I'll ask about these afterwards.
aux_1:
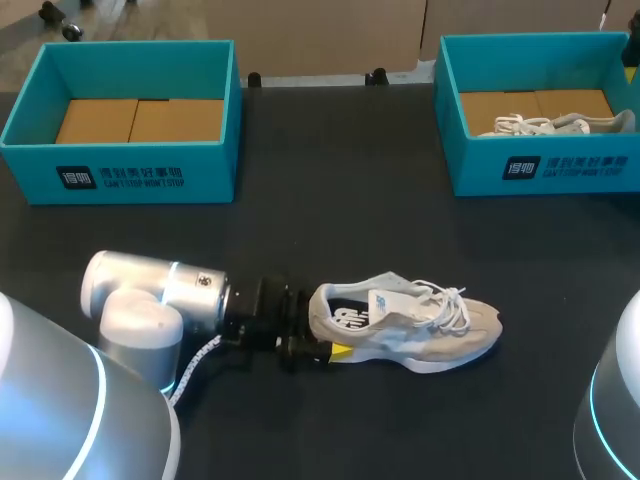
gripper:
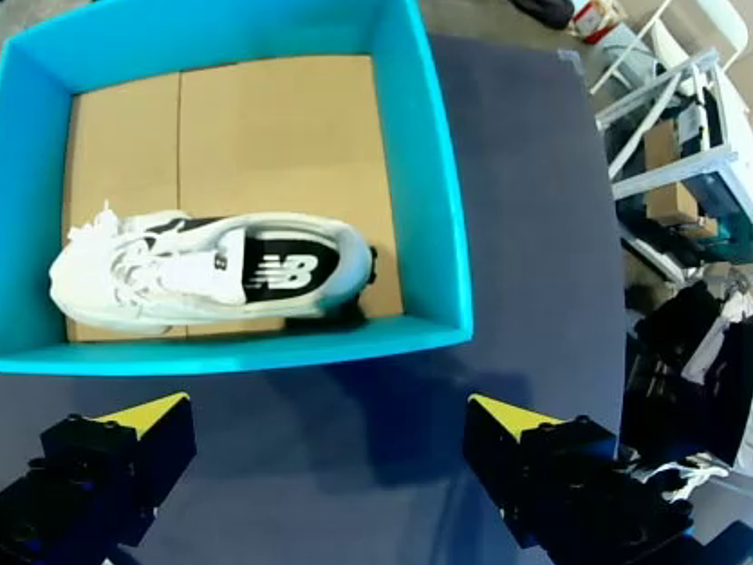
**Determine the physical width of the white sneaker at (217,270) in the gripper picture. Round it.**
3 inches

